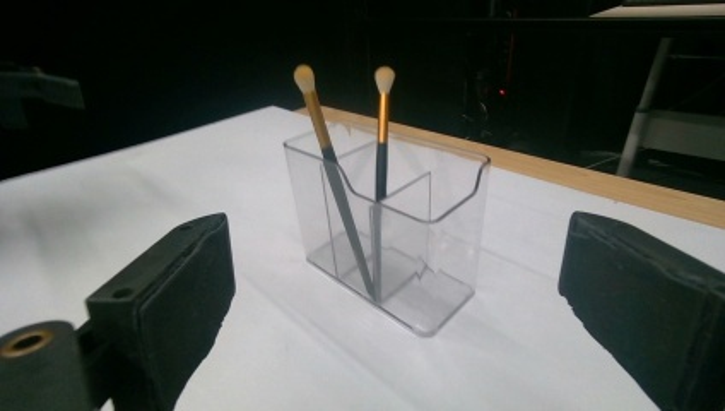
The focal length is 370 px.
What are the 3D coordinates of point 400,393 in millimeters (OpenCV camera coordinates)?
(21, 102, 202)

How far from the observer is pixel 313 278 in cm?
29.0

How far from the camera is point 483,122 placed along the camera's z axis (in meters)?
1.973

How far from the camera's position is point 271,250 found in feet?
1.066

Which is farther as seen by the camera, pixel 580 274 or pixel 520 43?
pixel 520 43

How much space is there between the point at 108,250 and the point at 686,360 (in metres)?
0.399

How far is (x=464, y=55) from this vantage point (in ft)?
5.242

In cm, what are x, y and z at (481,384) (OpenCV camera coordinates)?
(6.6, 9.8, 20.3)

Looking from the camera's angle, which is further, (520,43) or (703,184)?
(520,43)

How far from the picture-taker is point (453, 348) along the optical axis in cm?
22.4

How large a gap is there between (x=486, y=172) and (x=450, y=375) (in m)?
0.117

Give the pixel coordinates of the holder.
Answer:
[443, 213]

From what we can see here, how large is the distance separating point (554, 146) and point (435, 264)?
1837 millimetres

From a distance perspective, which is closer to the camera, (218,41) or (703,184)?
(218,41)

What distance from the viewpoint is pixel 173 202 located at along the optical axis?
412 mm

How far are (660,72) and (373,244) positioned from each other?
1.556m

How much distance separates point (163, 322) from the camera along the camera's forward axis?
61 millimetres

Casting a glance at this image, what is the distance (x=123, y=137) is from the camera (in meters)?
0.968
